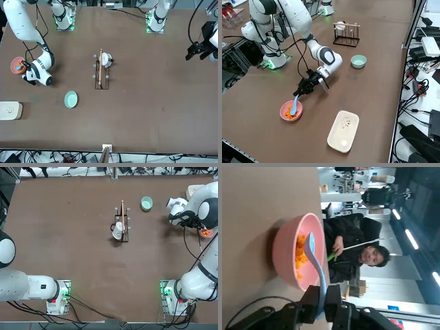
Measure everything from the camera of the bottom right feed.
The camera's distance to the popcorn at [300, 256] comes out to 0.9ft.
The estimated depth of the spot at pixel [398, 240] from the camera is 22.5ft.
In this image, the depth of the spot at pixel [382, 280] is roughly 16.7ft.
The camera is separated from the spot at pixel [374, 287] by 15.9ft.
